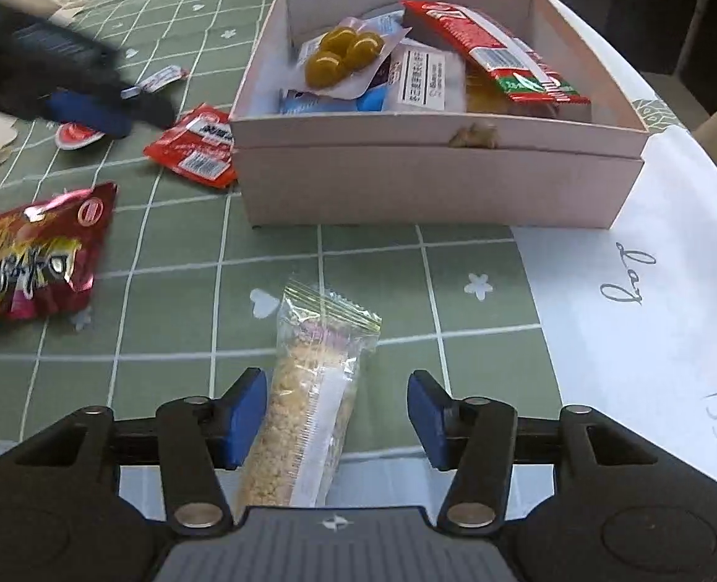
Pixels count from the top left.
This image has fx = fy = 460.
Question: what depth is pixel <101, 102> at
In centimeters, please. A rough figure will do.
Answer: 18 centimeters.

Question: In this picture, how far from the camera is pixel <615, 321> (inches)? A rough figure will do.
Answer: 8 inches.

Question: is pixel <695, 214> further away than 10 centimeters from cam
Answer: Yes.

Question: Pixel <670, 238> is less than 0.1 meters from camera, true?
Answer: No.

